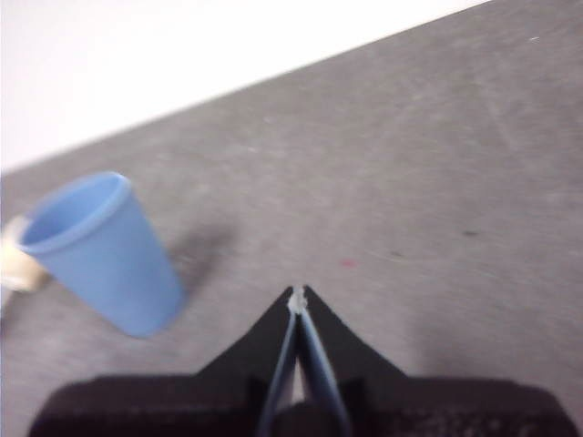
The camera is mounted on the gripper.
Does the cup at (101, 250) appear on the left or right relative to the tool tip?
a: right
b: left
b

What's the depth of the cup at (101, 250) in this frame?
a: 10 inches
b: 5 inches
a

